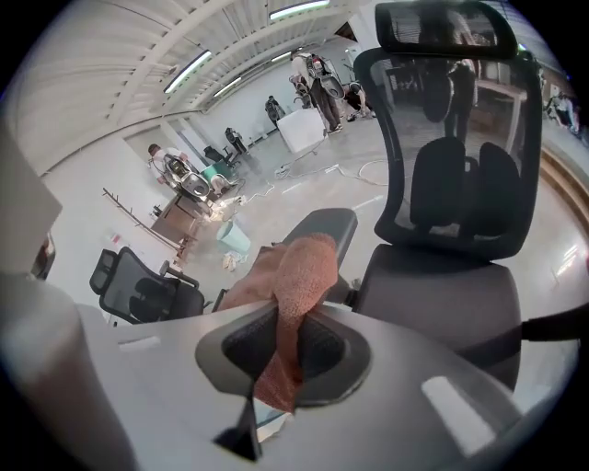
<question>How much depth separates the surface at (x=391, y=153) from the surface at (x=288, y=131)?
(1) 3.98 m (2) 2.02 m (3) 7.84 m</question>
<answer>(2)</answer>
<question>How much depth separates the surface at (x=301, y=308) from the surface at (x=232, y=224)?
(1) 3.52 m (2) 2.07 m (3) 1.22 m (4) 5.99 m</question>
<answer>(3)</answer>
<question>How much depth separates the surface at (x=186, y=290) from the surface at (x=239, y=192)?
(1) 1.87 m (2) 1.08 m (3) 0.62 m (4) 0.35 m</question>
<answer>(1)</answer>
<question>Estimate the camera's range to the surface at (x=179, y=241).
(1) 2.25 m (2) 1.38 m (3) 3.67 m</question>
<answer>(1)</answer>
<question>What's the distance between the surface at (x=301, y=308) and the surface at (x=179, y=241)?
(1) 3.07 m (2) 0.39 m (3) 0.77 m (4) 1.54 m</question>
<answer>(1)</answer>
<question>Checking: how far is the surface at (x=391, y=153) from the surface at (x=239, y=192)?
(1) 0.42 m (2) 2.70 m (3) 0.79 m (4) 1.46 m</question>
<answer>(2)</answer>
